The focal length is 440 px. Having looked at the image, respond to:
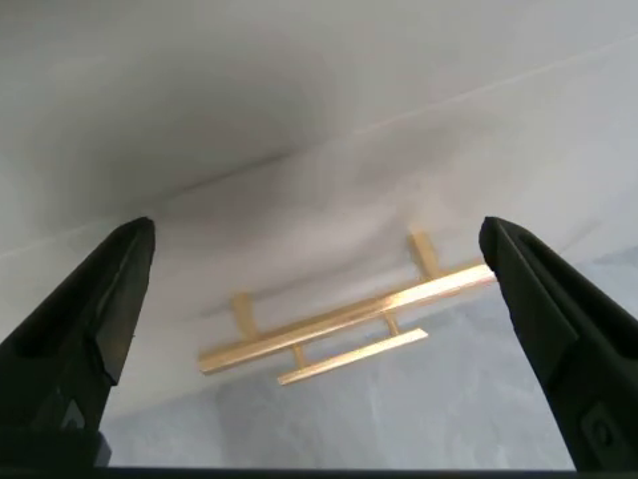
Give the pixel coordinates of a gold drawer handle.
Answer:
(344,326)

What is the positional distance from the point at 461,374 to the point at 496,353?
2.30 inches

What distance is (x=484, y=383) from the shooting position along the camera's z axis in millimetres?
621

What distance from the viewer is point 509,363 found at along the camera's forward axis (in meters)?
0.627

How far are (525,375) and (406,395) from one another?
16.8 centimetres

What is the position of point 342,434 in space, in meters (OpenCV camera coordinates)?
(0.032, 0.275, 0.612)

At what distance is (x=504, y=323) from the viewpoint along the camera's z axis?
641mm

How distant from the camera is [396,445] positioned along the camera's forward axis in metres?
0.608

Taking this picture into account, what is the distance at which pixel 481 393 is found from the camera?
0.618 meters

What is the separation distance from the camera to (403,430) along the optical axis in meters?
0.611

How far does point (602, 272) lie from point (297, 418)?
0.494 meters

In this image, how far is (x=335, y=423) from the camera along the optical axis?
0.616m

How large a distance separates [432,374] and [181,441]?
1.257 feet

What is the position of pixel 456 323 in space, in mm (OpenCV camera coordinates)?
(200, 124, 646)

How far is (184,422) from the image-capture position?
0.639m
